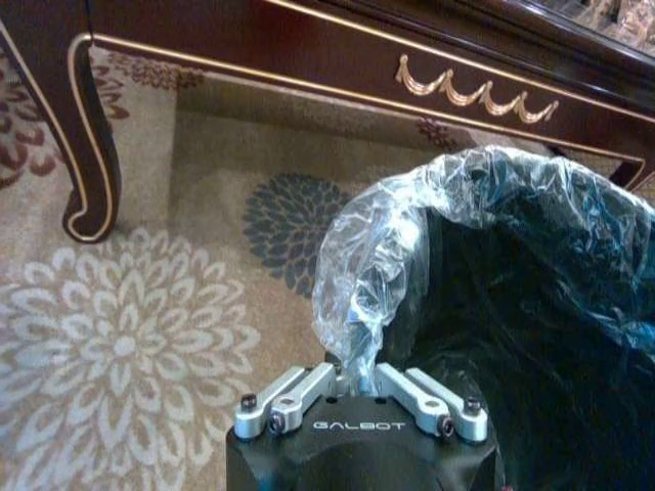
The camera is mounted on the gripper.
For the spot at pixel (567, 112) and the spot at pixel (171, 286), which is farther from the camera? the spot at pixel (567, 112)
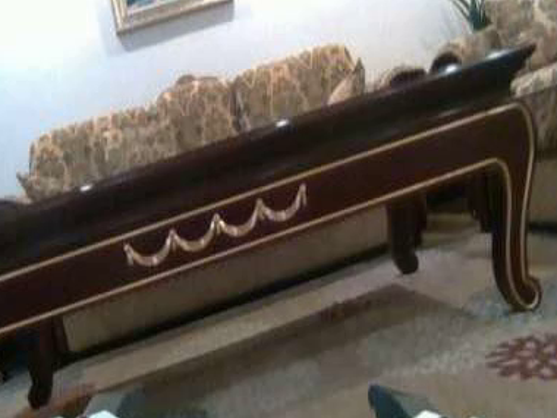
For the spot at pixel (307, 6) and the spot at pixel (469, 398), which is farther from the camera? the spot at pixel (307, 6)
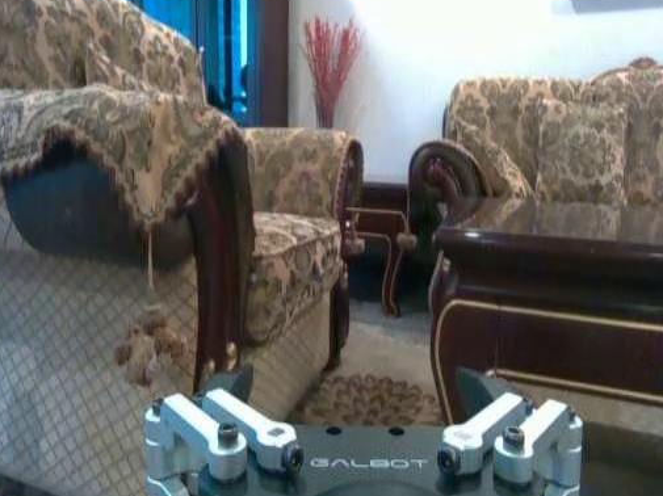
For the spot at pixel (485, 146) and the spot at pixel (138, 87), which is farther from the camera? the spot at pixel (485, 146)
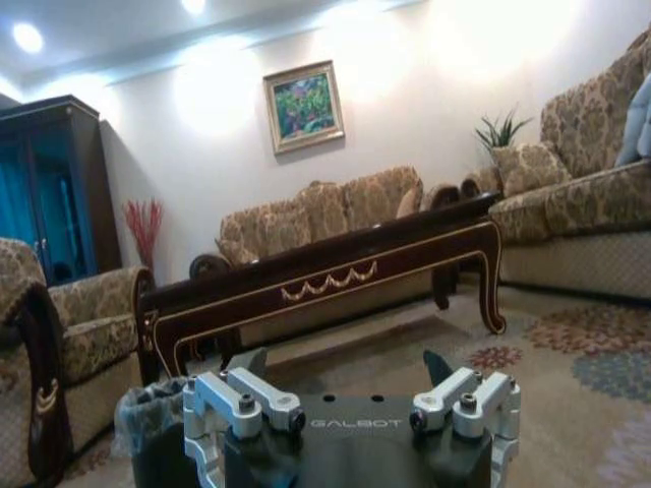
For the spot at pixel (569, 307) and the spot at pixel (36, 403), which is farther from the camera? the spot at pixel (569, 307)
